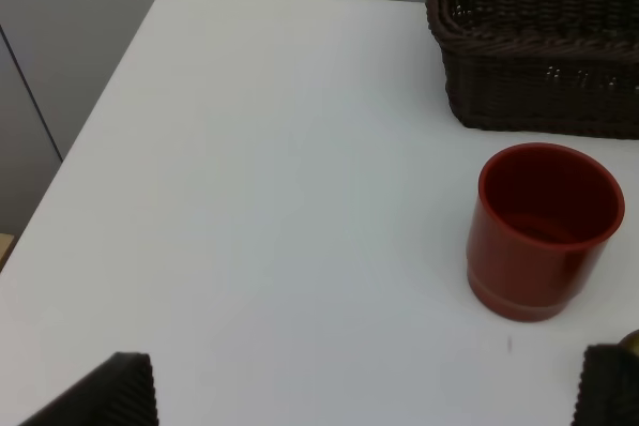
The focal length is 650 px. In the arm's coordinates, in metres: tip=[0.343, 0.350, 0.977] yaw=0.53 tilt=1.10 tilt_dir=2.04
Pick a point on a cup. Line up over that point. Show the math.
Cup: pixel (550, 207)
Spot straight below the gripper: below the image
Offset right in the image ≈ 0.152 m
Offset up in the image ≈ 0.217 m
Image right, in the arm's axes = (cos(yaw), sin(yaw)) = (cos(0.53), sin(0.53)) = (0.863, 0.506)
Image up, in the arm's axes = (-sin(yaw), cos(yaw)) = (-0.506, 0.863)
Move = offset right * image right + offset up * image up = 0.152 * (0.863, 0.506) + 0.217 * (-0.506, 0.863) = (0.021, 0.264) m
New position = tip + move = (0.343, 0.350) + (0.021, 0.264) = (0.364, 0.614) m
Length of the move = sqrt(0.021^2 + 0.264^2) = 0.265 m
Lined up before moving (within 0.02 m)? 0.265 >= 0.02, so no
